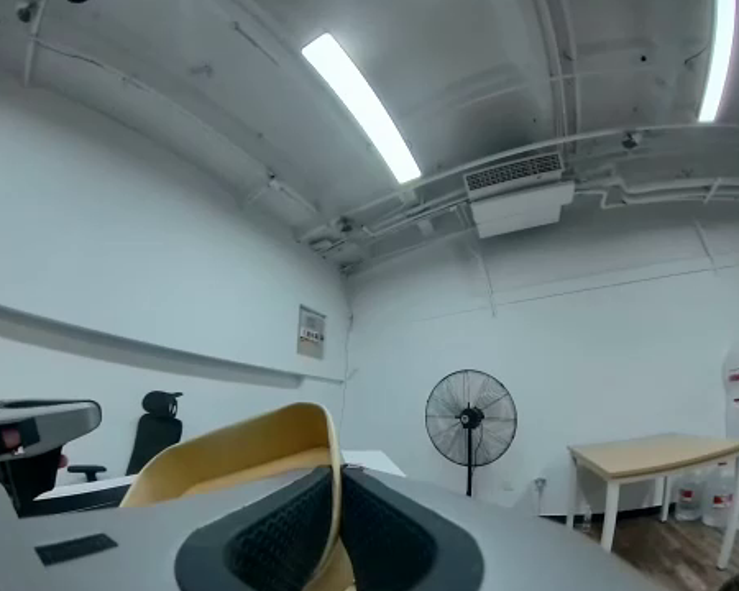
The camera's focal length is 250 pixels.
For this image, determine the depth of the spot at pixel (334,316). 3.12 meters
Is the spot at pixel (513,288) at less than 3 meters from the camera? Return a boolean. true
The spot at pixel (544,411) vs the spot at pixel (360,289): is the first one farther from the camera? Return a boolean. false
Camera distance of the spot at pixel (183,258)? 1.59 meters
